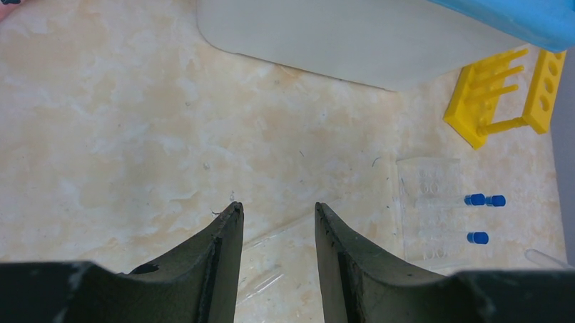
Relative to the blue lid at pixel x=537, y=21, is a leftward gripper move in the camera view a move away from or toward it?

away from

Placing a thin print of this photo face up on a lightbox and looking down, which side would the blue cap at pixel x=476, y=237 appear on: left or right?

right

